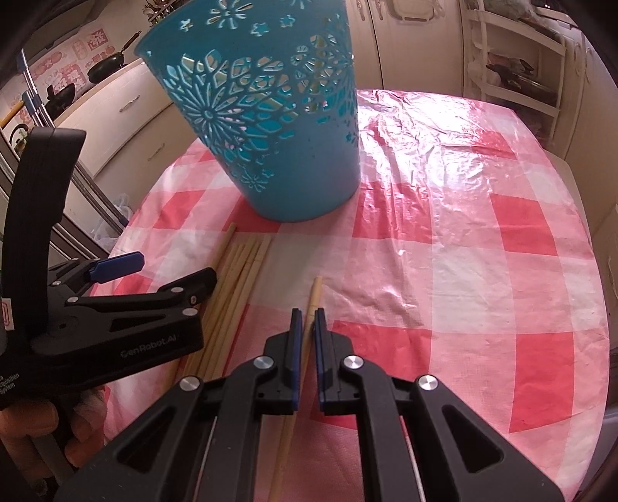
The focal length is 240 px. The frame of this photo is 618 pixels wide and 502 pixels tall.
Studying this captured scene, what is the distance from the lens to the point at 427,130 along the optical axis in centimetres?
20.3

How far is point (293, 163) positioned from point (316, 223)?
0.171 feet

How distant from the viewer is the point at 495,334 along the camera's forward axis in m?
0.096

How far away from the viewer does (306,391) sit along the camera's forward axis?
0.109 meters

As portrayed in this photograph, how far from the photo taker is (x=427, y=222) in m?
0.147

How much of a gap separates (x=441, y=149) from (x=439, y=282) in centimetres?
14.1

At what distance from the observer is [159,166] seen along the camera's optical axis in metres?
1.051

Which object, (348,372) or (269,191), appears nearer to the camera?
(348,372)

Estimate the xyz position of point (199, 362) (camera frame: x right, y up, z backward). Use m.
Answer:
(-0.070, -0.066, -0.130)

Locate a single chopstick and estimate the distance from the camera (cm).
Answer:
[313,296], 13.8 cm

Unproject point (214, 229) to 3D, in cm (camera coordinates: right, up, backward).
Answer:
(-8.3, 2.6, -19.6)

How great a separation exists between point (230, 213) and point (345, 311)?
0.135 meters

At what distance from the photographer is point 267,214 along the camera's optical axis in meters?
0.177

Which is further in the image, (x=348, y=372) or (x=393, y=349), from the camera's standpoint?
(x=393, y=349)

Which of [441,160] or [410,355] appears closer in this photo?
[410,355]

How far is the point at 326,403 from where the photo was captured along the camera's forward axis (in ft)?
0.220

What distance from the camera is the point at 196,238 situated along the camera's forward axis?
196 mm

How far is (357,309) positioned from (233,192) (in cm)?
16.6
